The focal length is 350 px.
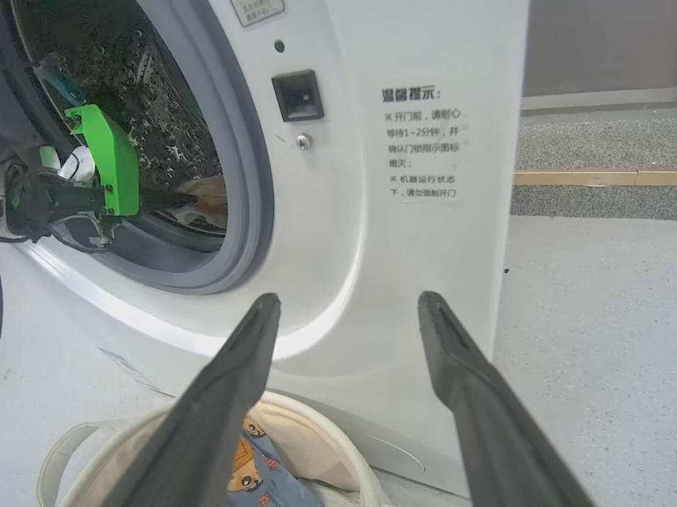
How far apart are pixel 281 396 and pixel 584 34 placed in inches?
40.97

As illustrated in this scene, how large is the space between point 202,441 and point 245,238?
198 millimetres

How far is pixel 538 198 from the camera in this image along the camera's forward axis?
2.552 feet

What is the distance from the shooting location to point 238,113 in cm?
18.1

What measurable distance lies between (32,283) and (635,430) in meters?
0.81

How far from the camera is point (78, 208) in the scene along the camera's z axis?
0.871ft

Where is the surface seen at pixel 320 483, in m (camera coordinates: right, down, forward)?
(-0.019, 0.244, 0.366)

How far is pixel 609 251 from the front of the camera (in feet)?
2.23

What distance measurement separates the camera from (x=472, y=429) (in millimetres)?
66

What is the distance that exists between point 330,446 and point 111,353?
413 millimetres

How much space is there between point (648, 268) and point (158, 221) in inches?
32.48

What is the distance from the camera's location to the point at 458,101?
0.401 feet

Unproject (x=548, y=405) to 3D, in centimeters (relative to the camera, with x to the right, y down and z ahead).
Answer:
(29.8, 21.7, 47.9)

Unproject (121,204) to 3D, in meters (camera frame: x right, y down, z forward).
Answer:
(-0.174, -0.039, 0.281)

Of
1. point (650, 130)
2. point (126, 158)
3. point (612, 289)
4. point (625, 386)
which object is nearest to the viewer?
point (126, 158)

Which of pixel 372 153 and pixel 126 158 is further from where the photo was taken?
pixel 126 158

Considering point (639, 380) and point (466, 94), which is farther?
point (639, 380)

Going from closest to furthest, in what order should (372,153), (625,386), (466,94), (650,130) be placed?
1. (466,94)
2. (372,153)
3. (625,386)
4. (650,130)

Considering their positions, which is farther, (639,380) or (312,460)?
(639,380)

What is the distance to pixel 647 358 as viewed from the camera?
0.50 meters

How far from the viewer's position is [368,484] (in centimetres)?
27.8

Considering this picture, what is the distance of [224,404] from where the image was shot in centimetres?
7.0

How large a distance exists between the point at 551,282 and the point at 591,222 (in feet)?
0.75
